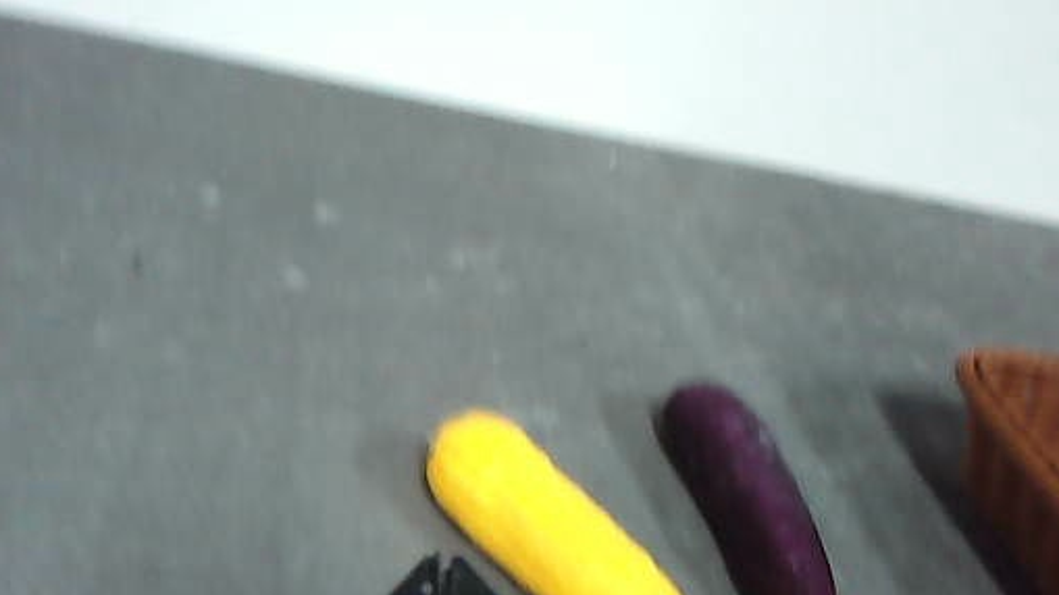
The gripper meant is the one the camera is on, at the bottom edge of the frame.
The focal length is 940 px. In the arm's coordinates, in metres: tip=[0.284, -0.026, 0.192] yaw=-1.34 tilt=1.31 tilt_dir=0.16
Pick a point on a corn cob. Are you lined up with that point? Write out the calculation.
Corn cob: pixel (562, 544)
Spot straight below the gripper: below the image
Error right in the image: about 0.083 m
Error up in the image: about 0.160 m
Image right, in the arm's axes = (cos(yaw), sin(yaw)) = (cos(-1.34), sin(-1.34)) = (0.229, -0.973)
Image up, in the arm's axes = (-sin(yaw), cos(yaw)) = (0.973, 0.229)
Move = error right * image right + error up * image up = 0.083 * (0.229, -0.973) + 0.160 * (0.973, 0.229) = (0.175, -0.044) m
Target = tip + move = (0.284, -0.026) + (0.175, -0.044) = (0.459, -0.070) m
Distance to move = sqrt(0.175^2 + (-0.044)^2) = 0.180 m
Lined up (within 0.02 m)? 0.180 >= 0.02, so no
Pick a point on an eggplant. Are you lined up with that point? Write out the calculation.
Eggplant: pixel (758, 531)
Spot straight below the gripper: below the image
Error right in the image: about 0.175 m
Error up in the image: about 0.196 m
Image right, in the arm's axes = (cos(yaw), sin(yaw)) = (cos(-1.34), sin(-1.34)) = (0.229, -0.973)
Image up, in the arm's axes = (-sin(yaw), cos(yaw)) = (0.973, 0.229)
Move = error right * image right + error up * image up = 0.175 * (0.229, -0.973) + 0.196 * (0.973, 0.229) = (0.231, -0.125) m
Target = tip + move = (0.284, -0.026) + (0.231, -0.125) = (0.515, -0.151) m
Distance to move = sqrt(0.231^2 + (-0.125)^2) = 0.263 m
Lined up (within 0.02 m)? 0.263 >= 0.02, so no
